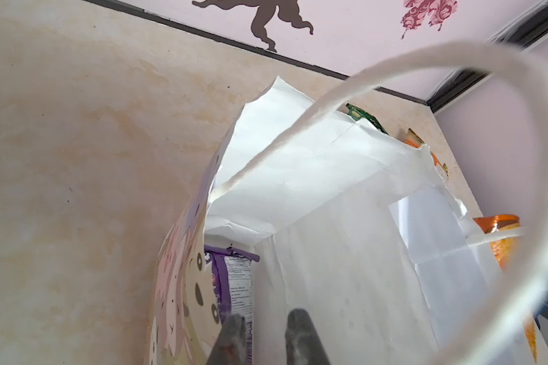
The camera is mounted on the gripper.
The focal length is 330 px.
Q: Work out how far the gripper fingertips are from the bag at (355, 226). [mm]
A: Around 178 mm, I'd say.
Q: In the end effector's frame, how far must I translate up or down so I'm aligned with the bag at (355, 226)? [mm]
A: It's 78 mm down.
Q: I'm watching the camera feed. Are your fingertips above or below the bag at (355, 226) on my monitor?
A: The fingertips appear below the bag at (355, 226) in the picture.
